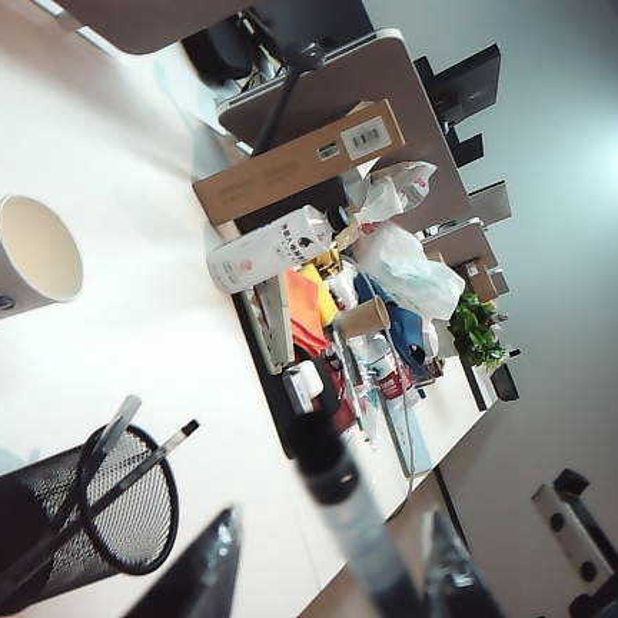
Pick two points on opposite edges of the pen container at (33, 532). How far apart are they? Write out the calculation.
True size ~ 7.6 cm
Edges: (40, 461), (78, 587)
Size in the image = sqrt((78 - 40)**2 + (587 - 461)**2) = 132 px
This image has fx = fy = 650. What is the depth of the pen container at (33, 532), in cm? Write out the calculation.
Depth = focal length * true size / size in the image = 650 * 7.6 / 132 = 37.4 cm
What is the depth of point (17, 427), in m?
0.456
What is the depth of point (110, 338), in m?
0.599
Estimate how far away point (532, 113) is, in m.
4.733
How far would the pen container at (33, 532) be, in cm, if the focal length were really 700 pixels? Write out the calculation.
Depth = focal length * true size / size in the image = 700 * 7.6 / 132 = 40.3 cm
